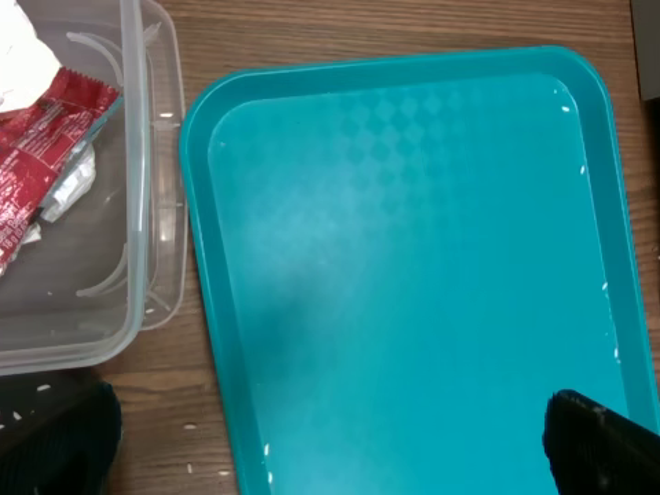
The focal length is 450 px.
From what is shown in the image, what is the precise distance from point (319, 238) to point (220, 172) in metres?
0.072

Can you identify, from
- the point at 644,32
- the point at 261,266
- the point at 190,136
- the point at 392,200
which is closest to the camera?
the point at 190,136

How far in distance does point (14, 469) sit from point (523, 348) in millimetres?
309

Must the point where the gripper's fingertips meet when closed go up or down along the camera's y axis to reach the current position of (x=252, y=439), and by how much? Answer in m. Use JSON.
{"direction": "down", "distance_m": 0.081}

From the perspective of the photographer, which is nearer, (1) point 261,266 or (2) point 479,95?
(1) point 261,266

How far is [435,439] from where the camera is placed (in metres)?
0.295

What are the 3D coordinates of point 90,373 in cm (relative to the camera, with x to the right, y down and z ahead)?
(-13.5, 7.1, 25.1)

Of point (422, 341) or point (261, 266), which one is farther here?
point (422, 341)

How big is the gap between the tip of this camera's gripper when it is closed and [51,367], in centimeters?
11.6

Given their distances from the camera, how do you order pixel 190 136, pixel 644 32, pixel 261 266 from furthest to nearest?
pixel 644 32
pixel 261 266
pixel 190 136

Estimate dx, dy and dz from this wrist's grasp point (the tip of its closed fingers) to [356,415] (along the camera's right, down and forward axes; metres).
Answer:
(0.017, 0.073, 0.188)

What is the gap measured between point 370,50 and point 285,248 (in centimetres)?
14.3

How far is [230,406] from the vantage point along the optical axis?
26.0cm

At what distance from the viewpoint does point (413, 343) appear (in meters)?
0.294

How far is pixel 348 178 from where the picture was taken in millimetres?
287

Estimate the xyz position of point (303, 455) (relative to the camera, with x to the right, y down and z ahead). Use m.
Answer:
(-0.016, 0.129, 0.275)

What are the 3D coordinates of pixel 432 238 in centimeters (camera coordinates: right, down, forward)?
(6.9, -0.6, 29.9)

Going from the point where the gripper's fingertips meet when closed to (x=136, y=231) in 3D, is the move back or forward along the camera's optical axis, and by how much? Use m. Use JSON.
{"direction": "forward", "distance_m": 0.066}

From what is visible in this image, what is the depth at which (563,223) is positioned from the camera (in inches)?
12.72

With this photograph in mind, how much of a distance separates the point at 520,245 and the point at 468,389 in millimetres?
107

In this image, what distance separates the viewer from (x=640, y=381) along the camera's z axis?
12.74 inches

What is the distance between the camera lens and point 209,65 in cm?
27.1

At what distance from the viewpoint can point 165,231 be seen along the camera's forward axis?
257 millimetres

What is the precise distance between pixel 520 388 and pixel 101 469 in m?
0.291

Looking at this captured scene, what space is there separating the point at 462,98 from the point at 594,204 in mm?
129

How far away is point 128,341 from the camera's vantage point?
0.162 m

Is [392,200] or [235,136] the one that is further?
[392,200]
